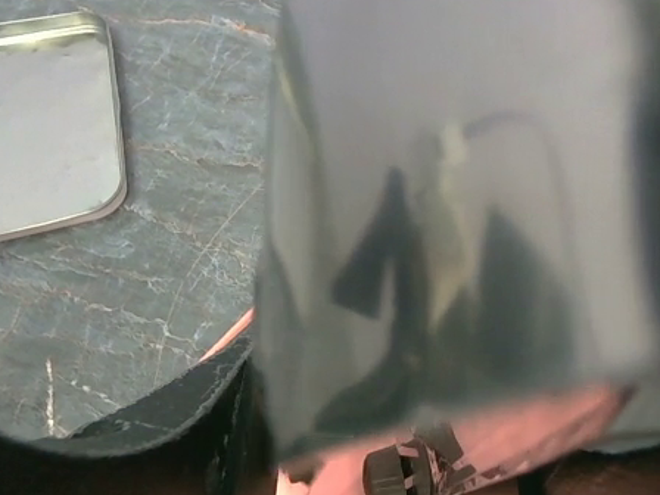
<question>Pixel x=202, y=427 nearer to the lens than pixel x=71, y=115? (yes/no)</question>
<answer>Yes</answer>
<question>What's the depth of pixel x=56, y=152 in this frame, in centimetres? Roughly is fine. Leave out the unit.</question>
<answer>37</answer>
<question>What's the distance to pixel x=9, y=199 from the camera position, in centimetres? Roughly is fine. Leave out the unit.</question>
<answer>35</answer>
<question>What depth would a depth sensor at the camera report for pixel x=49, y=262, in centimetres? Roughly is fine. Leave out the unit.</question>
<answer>33</answer>
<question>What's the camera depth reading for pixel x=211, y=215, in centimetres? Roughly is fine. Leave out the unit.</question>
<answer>34</answer>
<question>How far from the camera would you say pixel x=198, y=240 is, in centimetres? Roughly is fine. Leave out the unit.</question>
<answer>33</answer>
